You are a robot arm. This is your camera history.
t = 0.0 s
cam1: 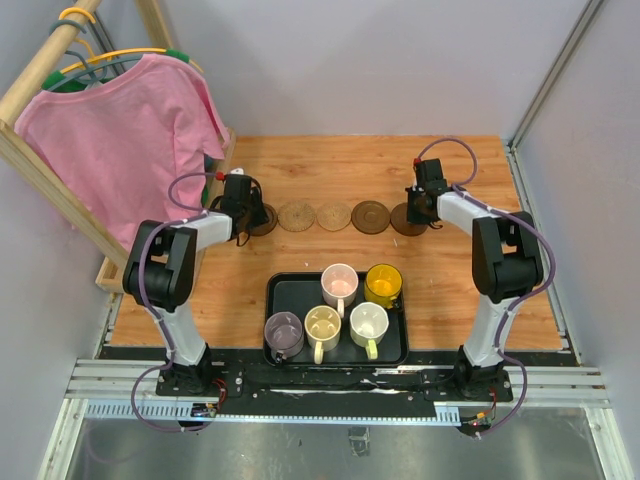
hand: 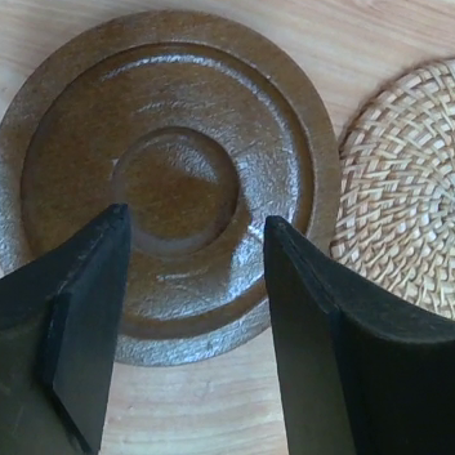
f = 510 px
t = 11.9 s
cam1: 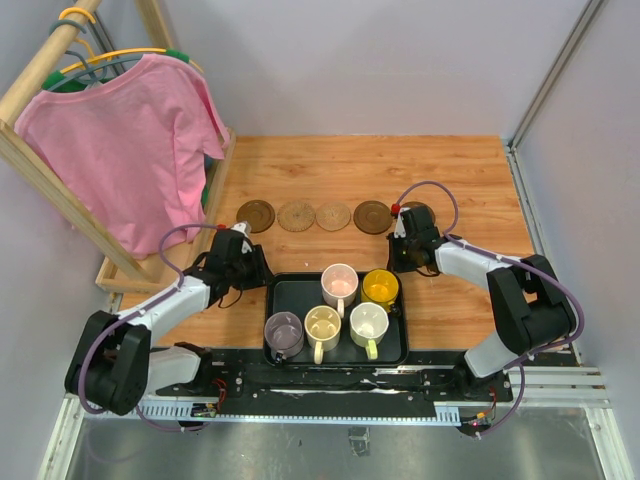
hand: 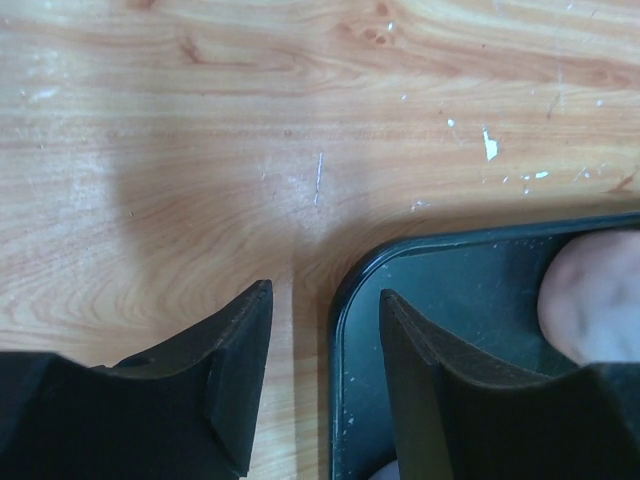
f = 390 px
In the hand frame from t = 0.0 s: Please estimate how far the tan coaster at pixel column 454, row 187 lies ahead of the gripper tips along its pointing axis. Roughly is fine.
3 cm
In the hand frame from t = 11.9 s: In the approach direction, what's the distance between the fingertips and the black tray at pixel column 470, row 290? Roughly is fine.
4 cm
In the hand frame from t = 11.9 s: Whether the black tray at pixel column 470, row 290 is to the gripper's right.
yes
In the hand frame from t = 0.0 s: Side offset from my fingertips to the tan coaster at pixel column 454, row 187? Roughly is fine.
right: 9 cm
